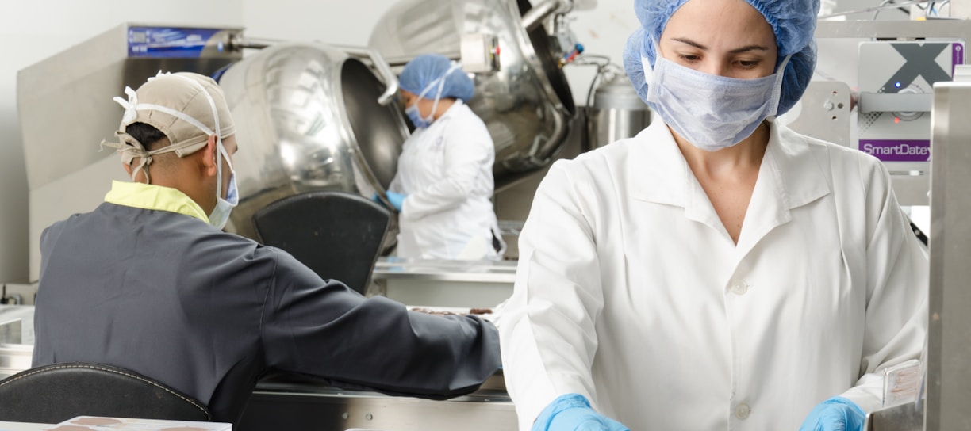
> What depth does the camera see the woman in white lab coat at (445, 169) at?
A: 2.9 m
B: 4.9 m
B
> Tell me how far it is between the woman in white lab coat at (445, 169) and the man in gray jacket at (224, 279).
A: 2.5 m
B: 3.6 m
A
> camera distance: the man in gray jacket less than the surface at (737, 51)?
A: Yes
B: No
B
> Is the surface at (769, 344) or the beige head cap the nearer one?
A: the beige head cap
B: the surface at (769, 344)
B
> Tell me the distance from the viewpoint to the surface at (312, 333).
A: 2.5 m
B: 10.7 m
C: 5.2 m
A
